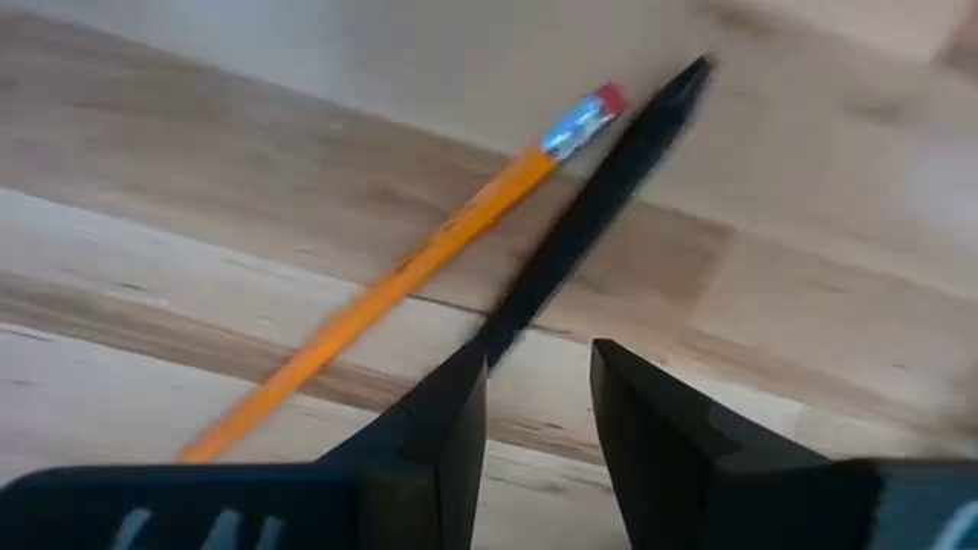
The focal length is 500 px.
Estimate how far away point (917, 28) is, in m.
0.094
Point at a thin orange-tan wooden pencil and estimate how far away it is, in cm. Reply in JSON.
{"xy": [401, 271], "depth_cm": 12.7}
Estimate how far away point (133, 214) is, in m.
0.123
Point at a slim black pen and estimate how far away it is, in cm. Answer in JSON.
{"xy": [589, 207], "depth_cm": 11.5}
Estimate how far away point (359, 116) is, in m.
0.110
